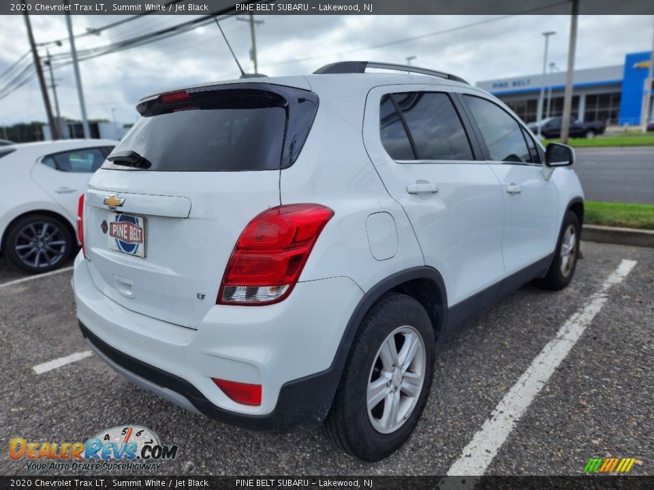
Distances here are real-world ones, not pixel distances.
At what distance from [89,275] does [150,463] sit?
1007mm

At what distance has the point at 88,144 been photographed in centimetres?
588

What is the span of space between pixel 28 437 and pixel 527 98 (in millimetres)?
59822

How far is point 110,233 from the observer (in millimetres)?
2104

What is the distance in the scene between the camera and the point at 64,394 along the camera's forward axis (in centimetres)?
273

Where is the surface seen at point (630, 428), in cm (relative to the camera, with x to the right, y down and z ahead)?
(155, 94, 228)

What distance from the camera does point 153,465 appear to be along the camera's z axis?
2.16 metres

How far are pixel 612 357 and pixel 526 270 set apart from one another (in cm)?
77

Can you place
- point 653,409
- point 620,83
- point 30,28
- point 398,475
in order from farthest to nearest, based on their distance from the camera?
point 620,83
point 30,28
point 653,409
point 398,475

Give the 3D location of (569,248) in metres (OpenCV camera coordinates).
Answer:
(2.28, 0.03, 4.20)

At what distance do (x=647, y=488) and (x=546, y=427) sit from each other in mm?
472

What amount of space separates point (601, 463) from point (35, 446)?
9.10 feet

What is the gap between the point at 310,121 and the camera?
6.15ft

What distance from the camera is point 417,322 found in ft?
7.09

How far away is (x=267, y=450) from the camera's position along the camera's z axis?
2221 mm

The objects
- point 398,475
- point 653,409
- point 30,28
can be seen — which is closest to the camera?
point 398,475

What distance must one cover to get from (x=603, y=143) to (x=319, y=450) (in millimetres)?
26491

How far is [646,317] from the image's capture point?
355 centimetres

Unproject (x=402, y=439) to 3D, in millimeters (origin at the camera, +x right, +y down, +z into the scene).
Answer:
(372, 952, 2188)

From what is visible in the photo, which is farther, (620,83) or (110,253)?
(620,83)

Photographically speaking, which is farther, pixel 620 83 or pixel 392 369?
pixel 620 83

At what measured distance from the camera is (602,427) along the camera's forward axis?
2293 mm

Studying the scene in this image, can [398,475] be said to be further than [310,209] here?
Yes
